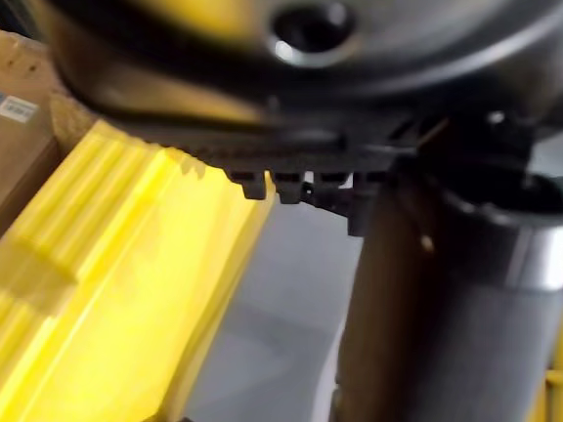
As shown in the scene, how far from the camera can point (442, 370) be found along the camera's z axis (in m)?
0.041

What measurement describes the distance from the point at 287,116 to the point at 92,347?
0.639 ft

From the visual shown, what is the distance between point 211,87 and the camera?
48mm

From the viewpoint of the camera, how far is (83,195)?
0.557 feet

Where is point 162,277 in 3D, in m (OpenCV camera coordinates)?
(-0.097, 0.056, 0.244)

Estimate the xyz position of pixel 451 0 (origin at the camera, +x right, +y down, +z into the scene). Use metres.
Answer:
(0.022, -0.027, 0.039)

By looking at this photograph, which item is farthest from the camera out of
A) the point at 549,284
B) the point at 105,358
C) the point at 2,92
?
the point at 2,92

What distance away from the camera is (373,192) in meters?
0.094

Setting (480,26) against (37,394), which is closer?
(480,26)

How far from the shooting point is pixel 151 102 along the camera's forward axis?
5.1cm

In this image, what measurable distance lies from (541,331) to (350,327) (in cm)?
3.3

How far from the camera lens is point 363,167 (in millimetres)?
70

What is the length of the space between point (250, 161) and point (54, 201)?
0.147 m

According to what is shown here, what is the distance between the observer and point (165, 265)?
24.2 cm

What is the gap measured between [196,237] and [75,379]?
14.9 centimetres

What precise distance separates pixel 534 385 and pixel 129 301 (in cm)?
22.0

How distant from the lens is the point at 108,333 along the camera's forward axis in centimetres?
18.8

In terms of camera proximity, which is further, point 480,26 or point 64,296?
point 64,296

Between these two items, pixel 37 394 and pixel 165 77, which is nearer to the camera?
pixel 165 77

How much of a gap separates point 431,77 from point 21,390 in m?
0.198

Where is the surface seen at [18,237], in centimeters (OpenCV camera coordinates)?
(-13.5, 1.4, 16.0)

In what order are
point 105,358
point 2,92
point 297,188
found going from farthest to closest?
point 2,92 → point 105,358 → point 297,188

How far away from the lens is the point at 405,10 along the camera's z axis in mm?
40
